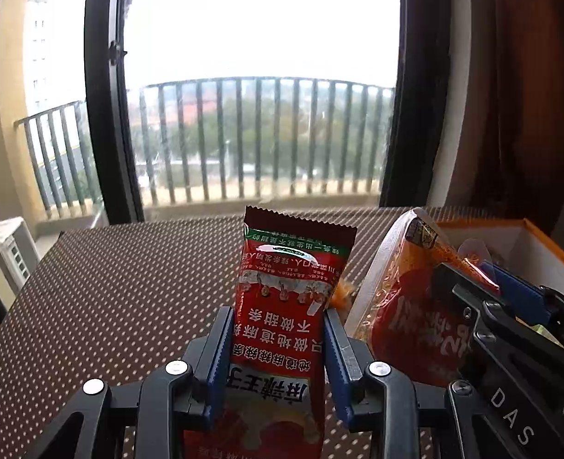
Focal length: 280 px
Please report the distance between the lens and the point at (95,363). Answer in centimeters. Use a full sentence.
The distance between the lens and the point at (95,363) is 25.3 cm.
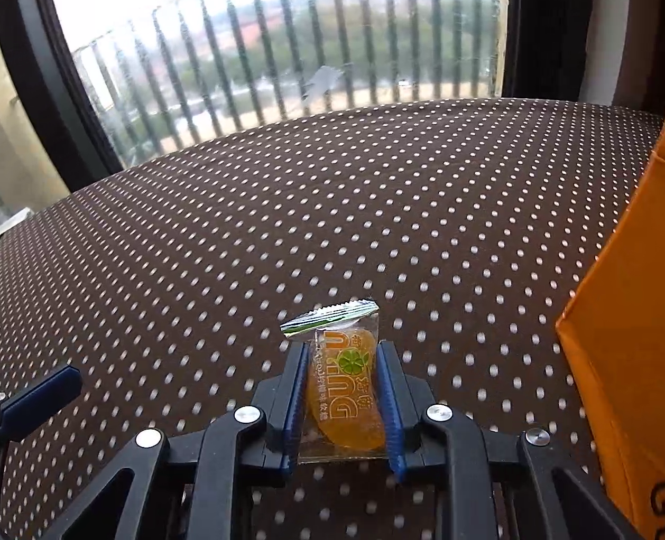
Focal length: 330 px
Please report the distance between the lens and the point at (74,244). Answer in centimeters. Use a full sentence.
The distance between the lens and the point at (74,244) is 24.7 cm.
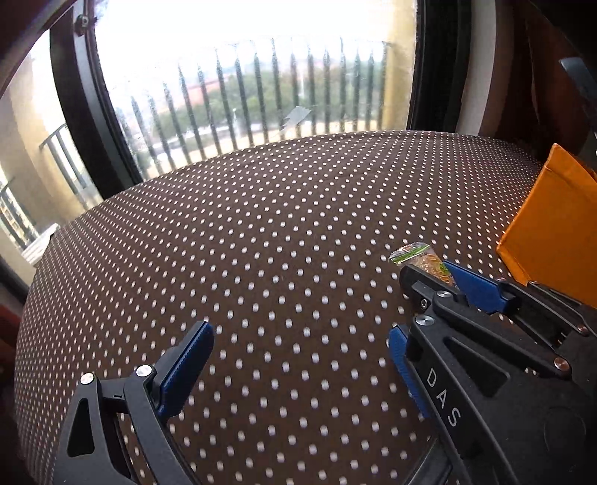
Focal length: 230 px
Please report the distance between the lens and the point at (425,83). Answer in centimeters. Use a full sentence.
The distance between the lens and the point at (425,83) is 36.1 cm.
